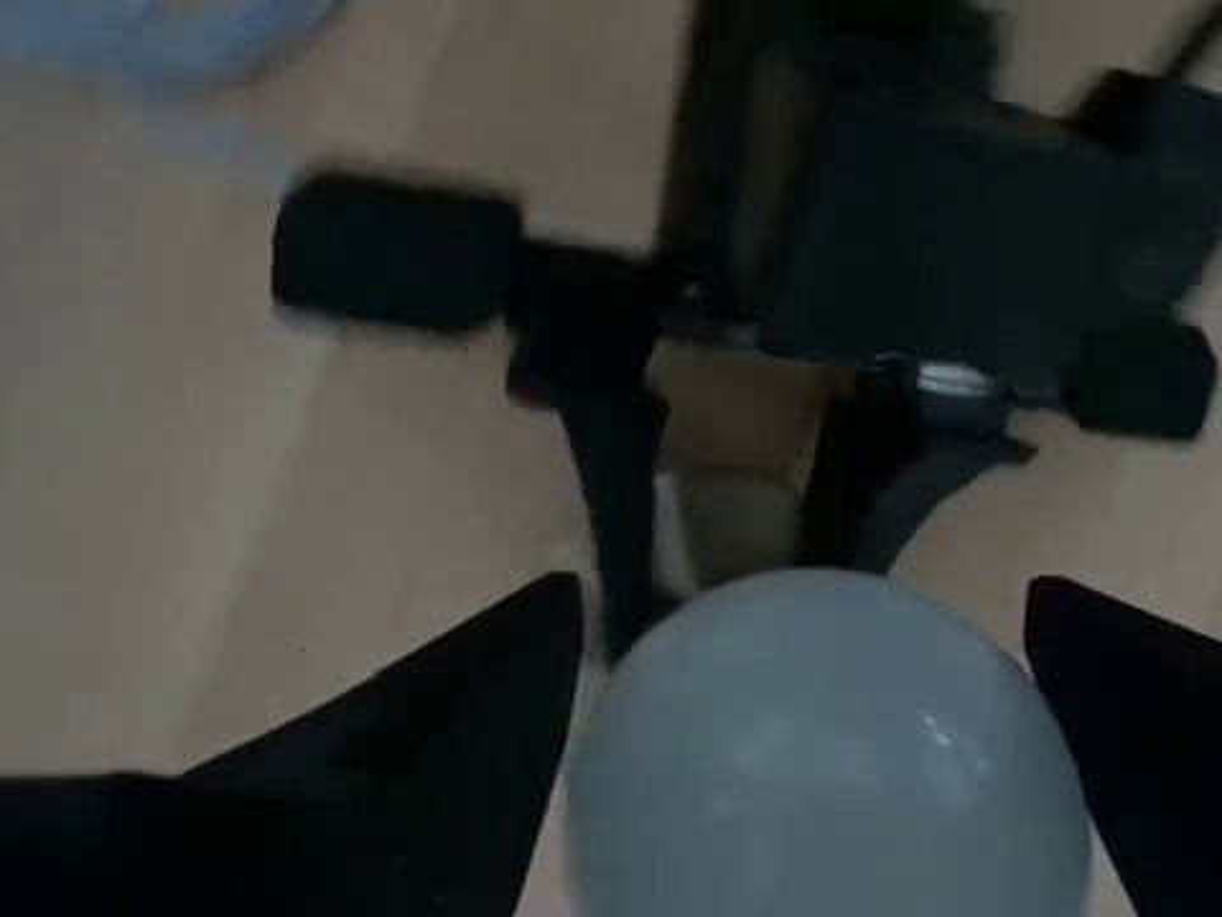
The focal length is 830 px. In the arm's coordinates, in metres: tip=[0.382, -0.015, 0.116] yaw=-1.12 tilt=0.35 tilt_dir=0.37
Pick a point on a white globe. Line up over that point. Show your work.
White globe: pixel (823, 767)
Spot straight below the gripper: (798, 603)
Gap right in the image ≈ 0.000 m
Gap up in the image ≈ -0.013 m
Image right, in the arm's axes = (cos(yaw), sin(yaw)) = (cos(-1.12), sin(-1.12)) = (0.436, -0.900)
Image up, in the arm's axes = (-sin(yaw), cos(yaw)) = (0.900, 0.436)
Move = gap right × image right + gap up × image up = 0.000 × (0.436, -0.900) + (-0.013) × (0.900, 0.436) = (-0.012, -0.006) m
Goal = tip + move = (0.382, -0.015) + (-0.012, -0.006) = (0.370, -0.021) m
Distance to move = √((-0.012)² + (-0.006)²) = 0.013 m
Lined up to begin with (within 0.02 m)? 0.013 < 0.02, so yes
